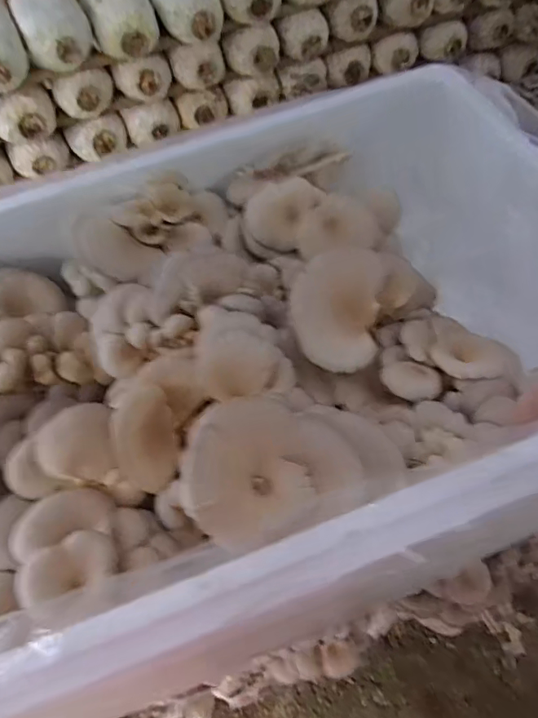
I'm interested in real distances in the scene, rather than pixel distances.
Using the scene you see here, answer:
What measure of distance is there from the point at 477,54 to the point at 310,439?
5.466ft

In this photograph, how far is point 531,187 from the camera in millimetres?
462

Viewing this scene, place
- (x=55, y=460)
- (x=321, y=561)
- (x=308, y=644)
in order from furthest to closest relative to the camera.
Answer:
(x=308, y=644), (x=55, y=460), (x=321, y=561)

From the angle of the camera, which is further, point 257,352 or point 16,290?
point 16,290

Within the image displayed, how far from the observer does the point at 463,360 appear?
1.330 feet

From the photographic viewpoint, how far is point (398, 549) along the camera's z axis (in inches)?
11.92

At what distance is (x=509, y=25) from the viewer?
61.16 inches

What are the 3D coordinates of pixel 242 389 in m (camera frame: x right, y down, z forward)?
(-0.020, 0.023, 0.393)

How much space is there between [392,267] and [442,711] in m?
1.118

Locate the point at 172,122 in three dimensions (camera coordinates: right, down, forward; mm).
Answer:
(-264, -645, 1438)

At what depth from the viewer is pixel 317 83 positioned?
1.502 m

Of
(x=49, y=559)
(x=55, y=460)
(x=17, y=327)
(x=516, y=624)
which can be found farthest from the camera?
(x=516, y=624)

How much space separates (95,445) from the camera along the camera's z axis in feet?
1.222

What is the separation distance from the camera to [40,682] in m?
0.275

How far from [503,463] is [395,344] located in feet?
0.495

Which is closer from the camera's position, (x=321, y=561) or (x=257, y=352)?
(x=321, y=561)

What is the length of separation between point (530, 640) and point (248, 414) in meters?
1.227

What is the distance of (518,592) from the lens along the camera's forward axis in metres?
1.254

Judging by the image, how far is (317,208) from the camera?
48.2cm

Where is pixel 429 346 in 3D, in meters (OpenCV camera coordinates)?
(0.127, -0.010, 0.415)

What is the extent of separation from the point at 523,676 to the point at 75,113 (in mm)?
1709

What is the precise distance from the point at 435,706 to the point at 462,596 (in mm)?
786

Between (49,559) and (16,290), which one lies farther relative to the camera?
(16,290)
